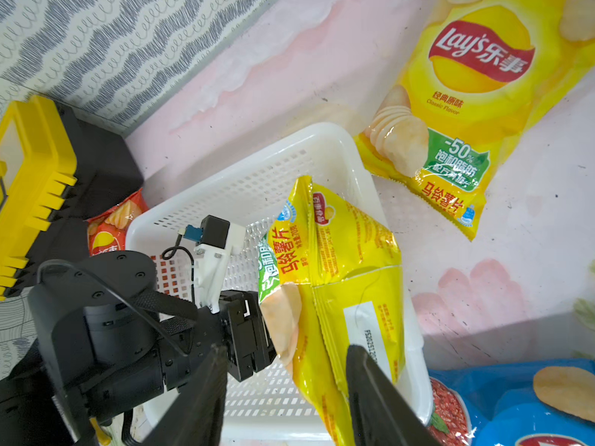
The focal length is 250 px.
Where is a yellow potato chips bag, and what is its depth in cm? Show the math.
Position in the image: (505, 50)
Edges: (428, 22), (544, 114)
Size in the image = √((544 - 428)² + (114 - 22)²) = 148 px
Actual size ≈ 13.6 cm
Distance = focal length · actual size / size in the image = 250 · 13.6 / 148 = 23.0 cm
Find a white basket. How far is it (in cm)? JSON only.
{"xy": [244, 195], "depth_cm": 33.8}
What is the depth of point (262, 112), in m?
0.410
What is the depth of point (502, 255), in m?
0.261
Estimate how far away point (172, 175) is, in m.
0.496
